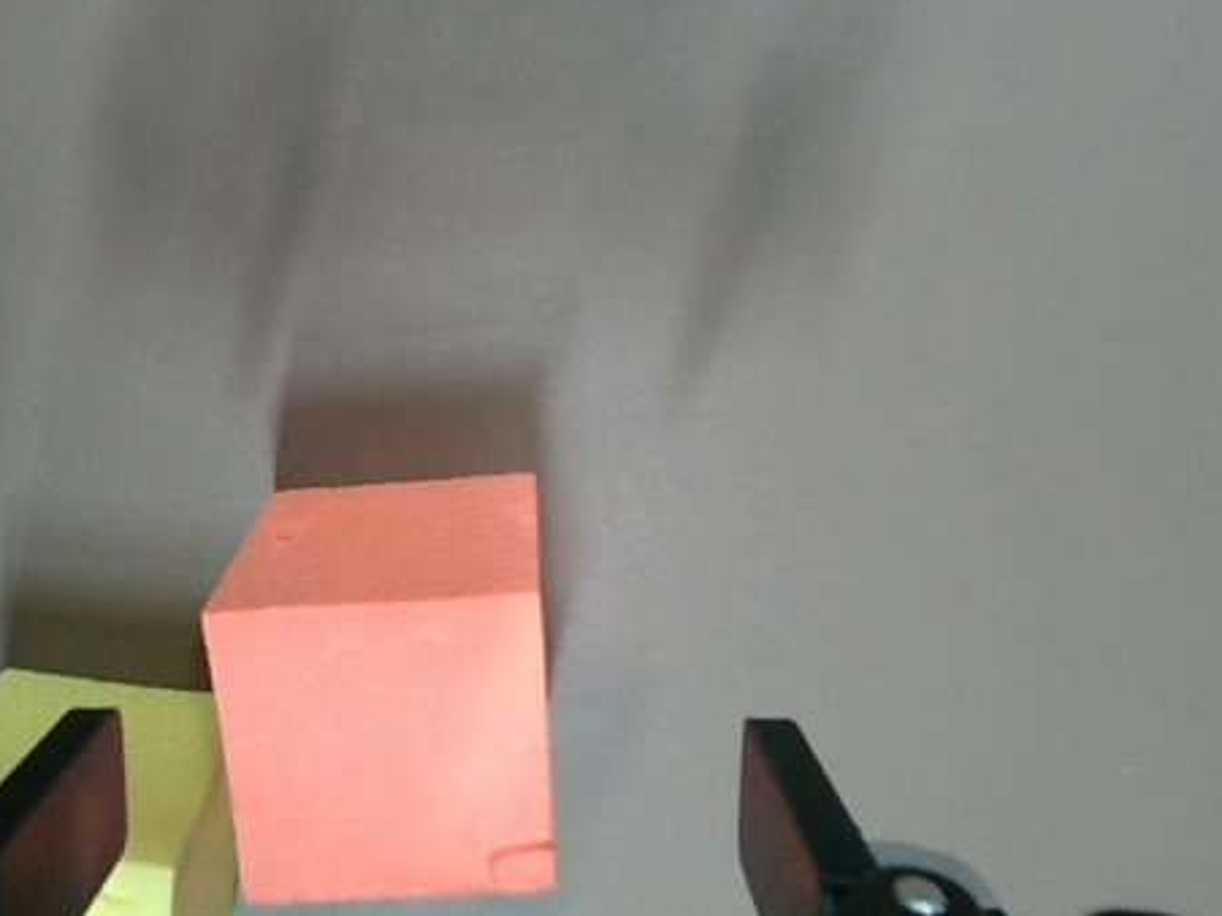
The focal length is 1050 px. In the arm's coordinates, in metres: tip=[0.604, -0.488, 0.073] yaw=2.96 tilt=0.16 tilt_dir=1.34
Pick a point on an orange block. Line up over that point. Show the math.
Orange block: at (383, 722)
Going straight down, the gripper lands at: (442, 714)
Error right in the picture: about -0.010 m
Error up in the picture: about -0.002 m
Picture right, in the arm's axes = (cos(yaw), sin(yaw)) = (cos(2.96), sin(2.96)) = (-0.984, 0.181)
Picture up, in the arm's axes = (-sin(yaw), cos(yaw)) = (-0.181, -0.984)
Move = error right * picture right + error up * picture up = -0.010 * (-0.984, 0.181) + (-0.002) * (-0.181, -0.984) = (0.010, 0.000) m
Target = tip + move = (0.604, -0.488) + (0.010, 0.000) = (0.614, -0.488) m
Distance to move = sqrt(0.010^2 + 0.000^2) = 0.010 m
Lined up already (within 0.02 m)? 0.010 < 0.02, so yes
